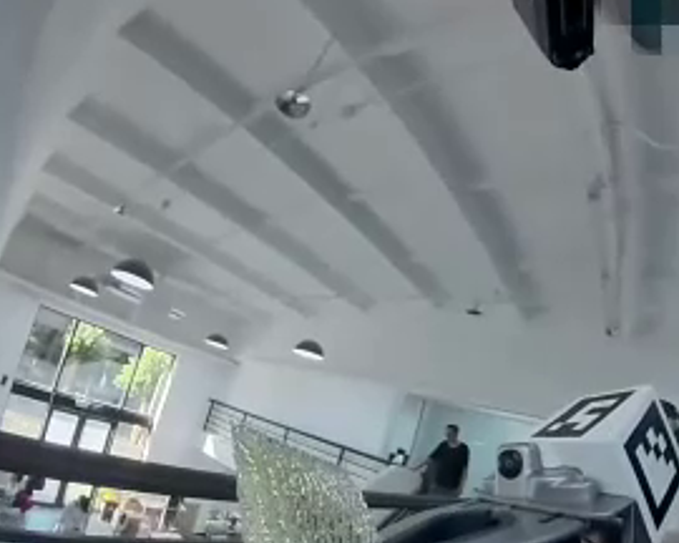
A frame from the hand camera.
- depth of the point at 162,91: 347.5 cm
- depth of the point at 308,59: 291.4 cm
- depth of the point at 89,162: 456.3 cm
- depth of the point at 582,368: 475.9 cm
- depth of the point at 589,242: 362.3 cm
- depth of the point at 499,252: 429.5 cm
